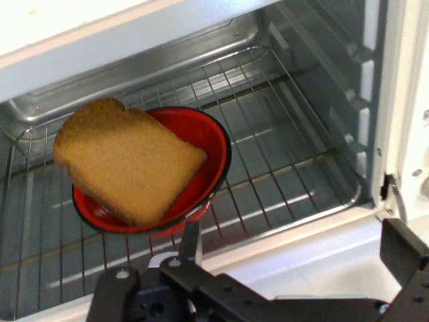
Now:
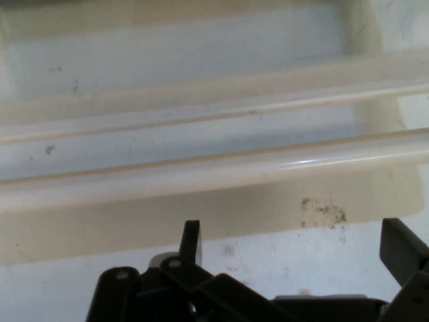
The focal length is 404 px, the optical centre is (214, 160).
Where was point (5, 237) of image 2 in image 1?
out of view
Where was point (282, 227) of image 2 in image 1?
out of view
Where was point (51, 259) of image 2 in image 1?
out of view
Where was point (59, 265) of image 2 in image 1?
out of view
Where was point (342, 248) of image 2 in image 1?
out of view
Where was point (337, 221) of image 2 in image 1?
out of view
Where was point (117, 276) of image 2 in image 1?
on the gripper
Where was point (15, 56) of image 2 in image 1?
out of view
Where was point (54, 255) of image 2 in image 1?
out of view
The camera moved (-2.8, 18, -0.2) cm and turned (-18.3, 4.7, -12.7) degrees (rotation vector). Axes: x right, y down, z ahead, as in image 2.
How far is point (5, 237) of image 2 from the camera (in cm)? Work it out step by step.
In image 1: out of view, so can't triangulate
Depth ≈ 32.2 cm
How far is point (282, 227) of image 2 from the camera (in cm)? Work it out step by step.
In image 1: out of view, so can't triangulate
Depth ≈ 31.3 cm
